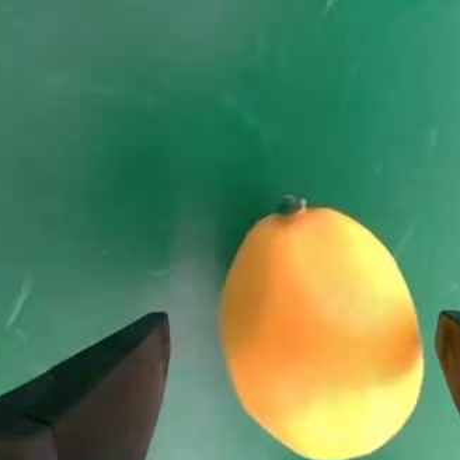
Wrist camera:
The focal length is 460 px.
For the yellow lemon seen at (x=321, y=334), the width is 4.9 cm.
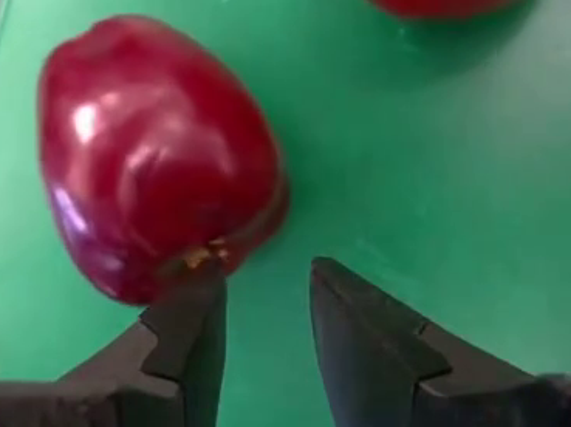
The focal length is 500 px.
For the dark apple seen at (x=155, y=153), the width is 6.0 cm.
